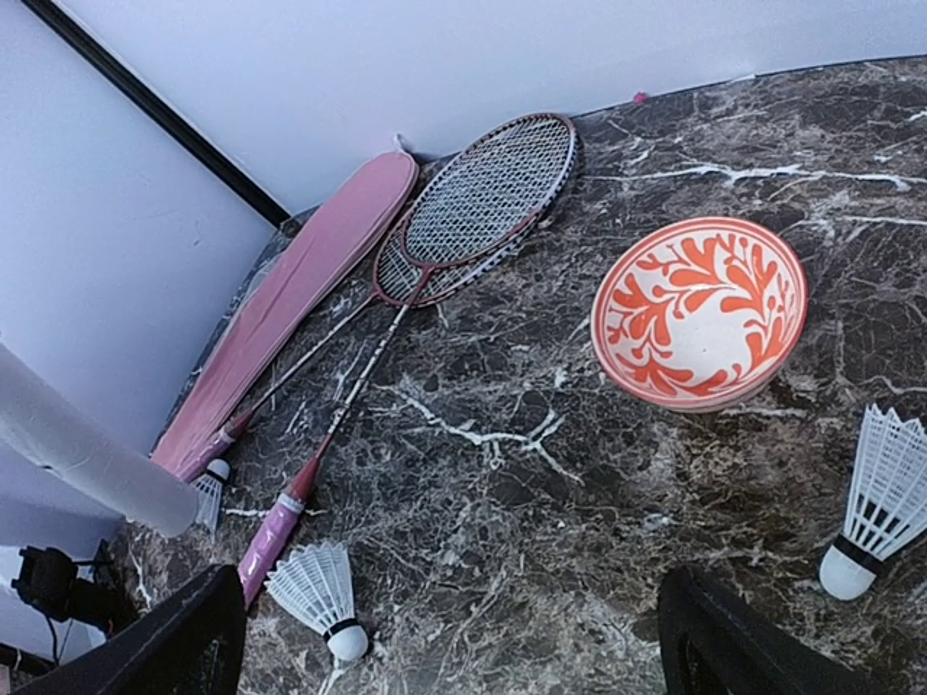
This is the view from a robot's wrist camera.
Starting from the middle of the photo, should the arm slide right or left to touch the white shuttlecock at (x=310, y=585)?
Left.

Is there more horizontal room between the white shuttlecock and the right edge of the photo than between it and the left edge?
Yes.

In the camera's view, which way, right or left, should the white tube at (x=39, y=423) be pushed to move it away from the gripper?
Left.

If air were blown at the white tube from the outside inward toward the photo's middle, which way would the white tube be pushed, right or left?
Right.

